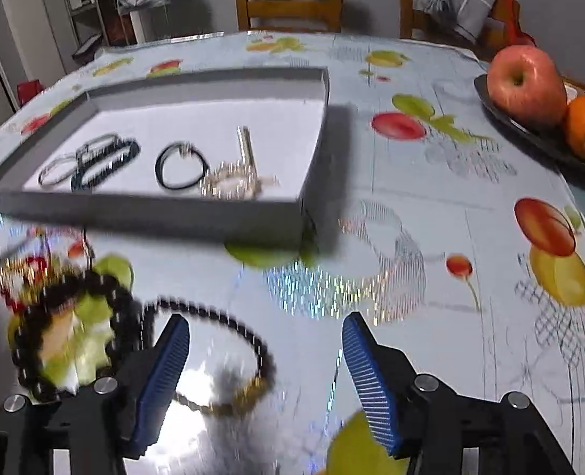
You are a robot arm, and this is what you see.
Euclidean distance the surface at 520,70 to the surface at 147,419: 14 inches
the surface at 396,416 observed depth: 3 inches
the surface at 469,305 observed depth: 6 inches
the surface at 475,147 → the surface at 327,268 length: 8 inches
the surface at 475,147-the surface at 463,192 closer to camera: The surface at 463,192
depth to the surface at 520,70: 9 inches
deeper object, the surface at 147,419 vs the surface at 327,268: The surface at 327,268
